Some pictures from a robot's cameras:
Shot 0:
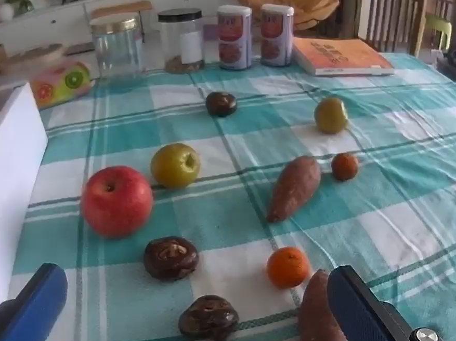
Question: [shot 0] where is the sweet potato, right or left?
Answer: right

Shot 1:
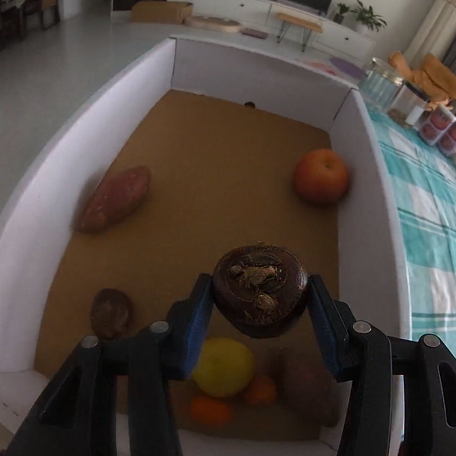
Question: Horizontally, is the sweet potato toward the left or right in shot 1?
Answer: left

